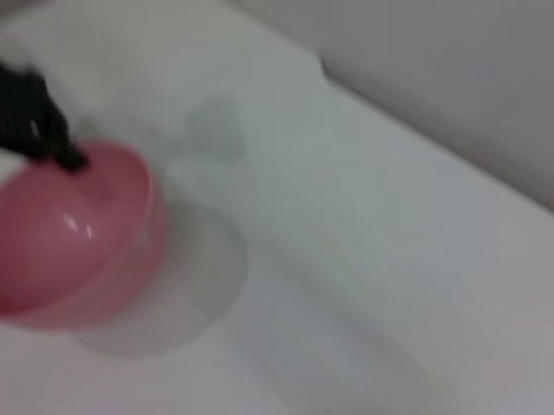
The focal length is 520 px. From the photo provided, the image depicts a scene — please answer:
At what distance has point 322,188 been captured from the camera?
1.598 ft

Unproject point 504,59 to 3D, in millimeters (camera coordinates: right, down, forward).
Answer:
(176, -119, 421)

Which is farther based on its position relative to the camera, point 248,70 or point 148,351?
point 248,70

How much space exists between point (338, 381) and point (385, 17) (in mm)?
325

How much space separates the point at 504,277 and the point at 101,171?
0.337 metres

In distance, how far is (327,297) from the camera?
419mm

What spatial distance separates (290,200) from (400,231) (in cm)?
10.3

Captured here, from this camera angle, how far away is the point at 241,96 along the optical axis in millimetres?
575

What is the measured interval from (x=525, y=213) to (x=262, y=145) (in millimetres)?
249

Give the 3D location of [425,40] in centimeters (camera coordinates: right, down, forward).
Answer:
(12.7, -15.0, 47.0)

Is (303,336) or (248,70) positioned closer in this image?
(303,336)

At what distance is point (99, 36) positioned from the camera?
26.50 inches

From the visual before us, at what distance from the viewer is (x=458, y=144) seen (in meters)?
0.524

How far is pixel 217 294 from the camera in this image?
1.416 feet

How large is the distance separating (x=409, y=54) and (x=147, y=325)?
33.8 cm

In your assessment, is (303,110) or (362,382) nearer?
(362,382)

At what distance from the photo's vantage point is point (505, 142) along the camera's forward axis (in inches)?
18.65

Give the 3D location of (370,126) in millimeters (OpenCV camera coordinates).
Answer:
(88, -83, 530)

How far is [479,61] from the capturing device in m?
0.441

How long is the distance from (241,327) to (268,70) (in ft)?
1.026

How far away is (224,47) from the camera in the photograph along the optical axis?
2.073ft
